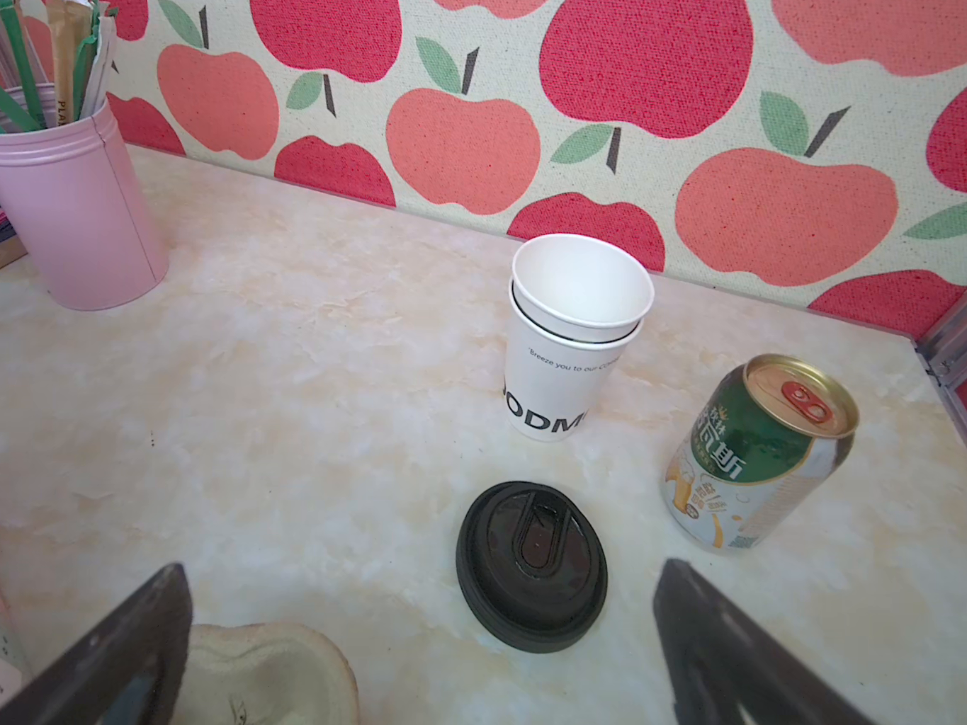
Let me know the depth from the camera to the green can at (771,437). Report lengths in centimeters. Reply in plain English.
Measured from the camera, the green can at (771,437) is 24.7 centimeters away.

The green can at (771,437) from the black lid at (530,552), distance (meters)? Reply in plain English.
A straight line from the green can at (771,437) to the black lid at (530,552) would be 0.141 meters long.

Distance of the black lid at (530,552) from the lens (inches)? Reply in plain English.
The camera is separated from the black lid at (530,552) by 11.0 inches.

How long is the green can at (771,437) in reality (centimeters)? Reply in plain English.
Judging from the image, the green can at (771,437) is about 11.9 centimeters long.

